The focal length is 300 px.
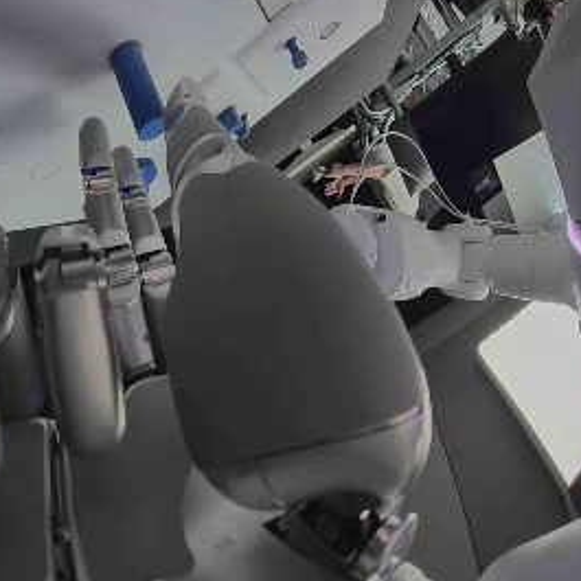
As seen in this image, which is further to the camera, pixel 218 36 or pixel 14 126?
pixel 218 36

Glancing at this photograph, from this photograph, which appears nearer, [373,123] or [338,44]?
[338,44]

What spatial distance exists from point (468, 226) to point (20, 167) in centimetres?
61.1

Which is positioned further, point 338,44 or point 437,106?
point 437,106

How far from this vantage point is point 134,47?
3.94 inches

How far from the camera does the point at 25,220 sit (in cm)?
17.5

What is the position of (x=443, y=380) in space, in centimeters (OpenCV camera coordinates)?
(127.0, 63.1, 235.0)

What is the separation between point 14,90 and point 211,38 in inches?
4.75

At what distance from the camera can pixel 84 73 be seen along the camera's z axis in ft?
0.317

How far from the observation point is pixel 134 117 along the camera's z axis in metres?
0.102

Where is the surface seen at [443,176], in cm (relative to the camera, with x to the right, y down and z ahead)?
(81.2, -41.7, 140.7)

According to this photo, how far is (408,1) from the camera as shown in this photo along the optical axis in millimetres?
302

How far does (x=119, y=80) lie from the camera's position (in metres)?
0.100

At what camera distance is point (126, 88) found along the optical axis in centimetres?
10.0

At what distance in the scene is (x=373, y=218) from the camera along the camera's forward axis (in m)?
0.391

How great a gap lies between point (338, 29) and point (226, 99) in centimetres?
12.8

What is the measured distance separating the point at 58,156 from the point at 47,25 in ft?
0.320

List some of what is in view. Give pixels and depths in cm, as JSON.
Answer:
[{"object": "short blue peg", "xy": [141, 86], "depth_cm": 10.1}]
